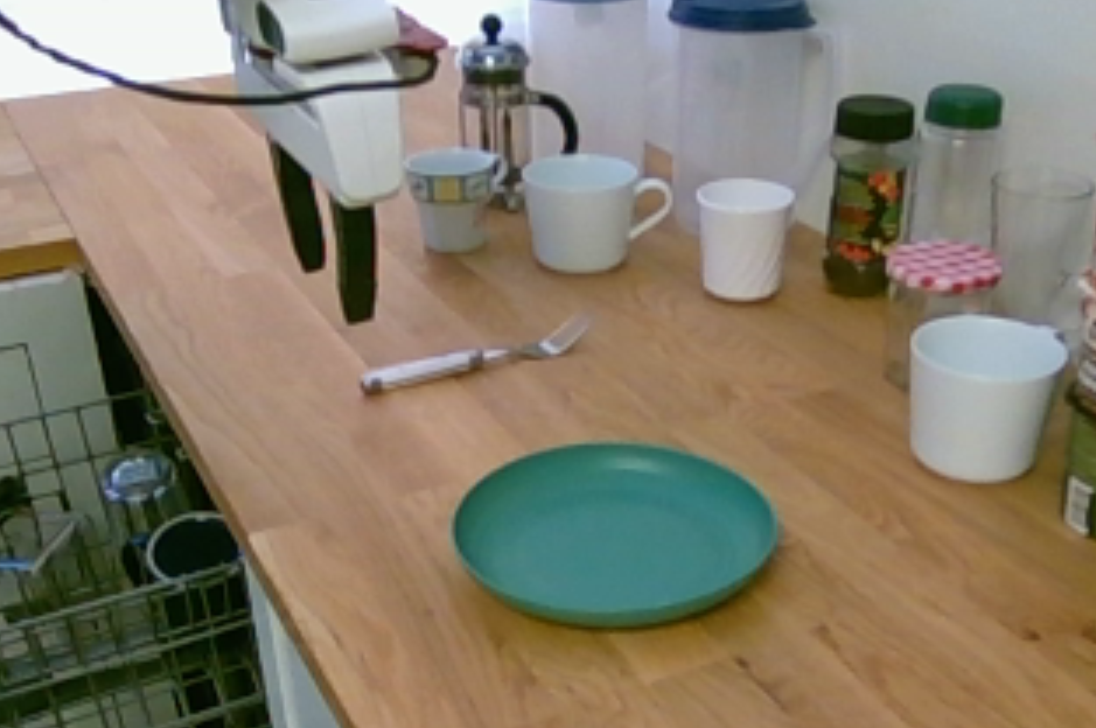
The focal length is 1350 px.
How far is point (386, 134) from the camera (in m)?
0.748
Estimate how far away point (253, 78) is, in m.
0.847
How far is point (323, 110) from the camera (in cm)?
72.7
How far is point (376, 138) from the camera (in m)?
0.745
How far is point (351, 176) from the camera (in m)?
0.749
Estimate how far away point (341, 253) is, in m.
0.823
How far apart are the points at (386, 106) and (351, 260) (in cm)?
11.3
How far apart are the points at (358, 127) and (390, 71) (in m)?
0.035
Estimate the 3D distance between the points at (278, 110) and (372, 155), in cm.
11.1
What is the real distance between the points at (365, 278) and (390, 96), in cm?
13.1
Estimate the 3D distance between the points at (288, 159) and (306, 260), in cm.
7.1
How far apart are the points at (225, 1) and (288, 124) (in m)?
0.079
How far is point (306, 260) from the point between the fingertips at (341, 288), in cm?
4.2
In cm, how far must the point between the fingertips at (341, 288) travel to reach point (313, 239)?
4.5
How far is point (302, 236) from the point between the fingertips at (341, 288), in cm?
4.8
